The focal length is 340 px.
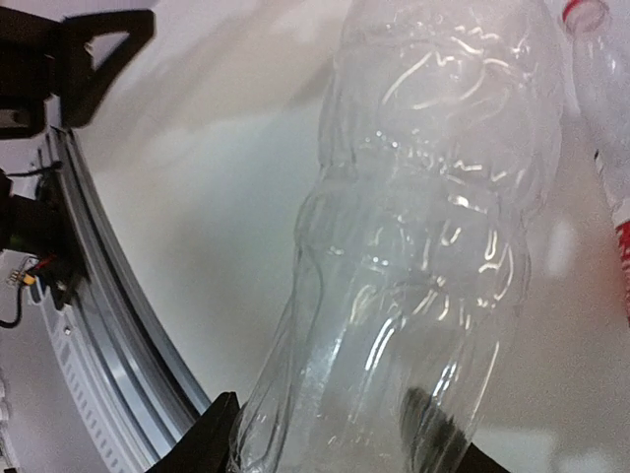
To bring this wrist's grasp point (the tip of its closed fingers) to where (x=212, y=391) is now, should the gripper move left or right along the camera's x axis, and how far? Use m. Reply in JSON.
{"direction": "left", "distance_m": 0.070}

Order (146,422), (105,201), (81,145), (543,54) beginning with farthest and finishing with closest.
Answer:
1. (81,145)
2. (105,201)
3. (146,422)
4. (543,54)

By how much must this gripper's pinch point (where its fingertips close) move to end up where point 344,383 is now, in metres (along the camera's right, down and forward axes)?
(0.013, 0.025, 0.071)

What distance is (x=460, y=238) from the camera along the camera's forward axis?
163 millimetres

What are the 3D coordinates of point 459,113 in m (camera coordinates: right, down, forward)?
(0.084, -0.071, 0.176)

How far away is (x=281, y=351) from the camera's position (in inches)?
7.29

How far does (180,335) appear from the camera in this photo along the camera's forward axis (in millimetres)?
217

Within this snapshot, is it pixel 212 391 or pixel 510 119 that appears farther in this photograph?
pixel 212 391

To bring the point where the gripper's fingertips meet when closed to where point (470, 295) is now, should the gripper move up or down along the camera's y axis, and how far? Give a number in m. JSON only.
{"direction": "up", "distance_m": 0.022}

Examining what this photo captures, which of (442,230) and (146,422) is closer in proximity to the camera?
(442,230)

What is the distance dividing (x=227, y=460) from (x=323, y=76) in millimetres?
223

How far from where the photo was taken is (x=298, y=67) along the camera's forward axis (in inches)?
8.86

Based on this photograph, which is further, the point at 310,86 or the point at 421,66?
the point at 310,86

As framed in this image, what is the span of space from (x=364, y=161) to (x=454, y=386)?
13.4cm

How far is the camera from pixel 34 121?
13.6cm

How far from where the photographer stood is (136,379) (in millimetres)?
227

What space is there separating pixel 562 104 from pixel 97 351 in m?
0.405

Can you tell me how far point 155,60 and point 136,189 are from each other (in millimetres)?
161

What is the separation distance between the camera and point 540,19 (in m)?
0.162

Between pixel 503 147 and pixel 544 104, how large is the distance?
0.043 metres

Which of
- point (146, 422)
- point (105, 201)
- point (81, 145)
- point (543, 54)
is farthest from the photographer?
point (81, 145)

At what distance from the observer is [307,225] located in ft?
0.642

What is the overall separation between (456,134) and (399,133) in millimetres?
33

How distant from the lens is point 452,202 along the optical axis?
6.61 inches

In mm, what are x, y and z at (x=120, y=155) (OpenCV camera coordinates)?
(-197, -81, 293)

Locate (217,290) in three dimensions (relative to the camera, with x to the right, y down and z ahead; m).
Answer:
(-0.065, 0.036, 0.212)

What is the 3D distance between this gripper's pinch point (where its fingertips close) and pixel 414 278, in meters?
0.092
